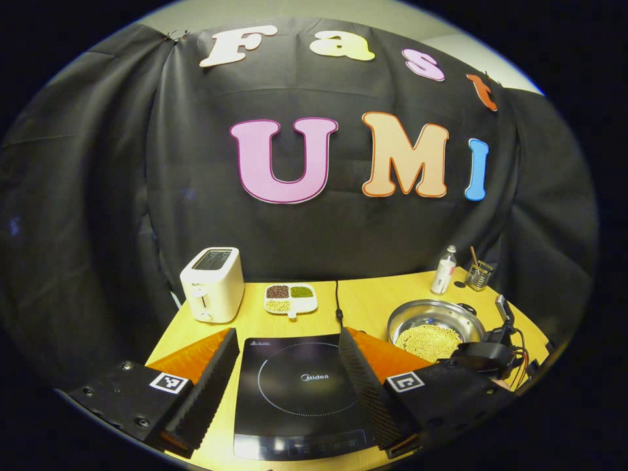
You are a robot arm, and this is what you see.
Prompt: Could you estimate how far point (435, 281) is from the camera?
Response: The camera is 0.617 m from point (435, 281).

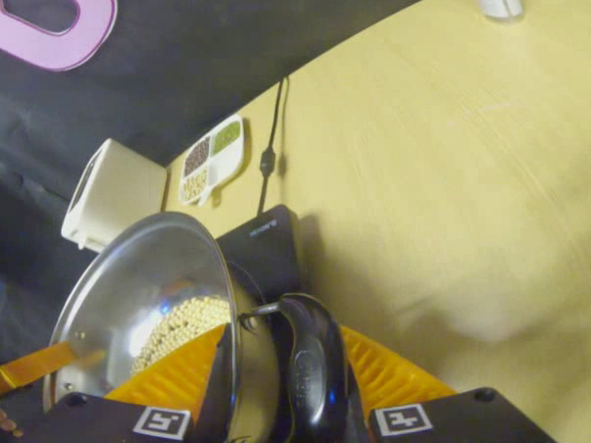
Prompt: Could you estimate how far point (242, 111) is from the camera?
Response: The camera is 0.553 m from point (242, 111).

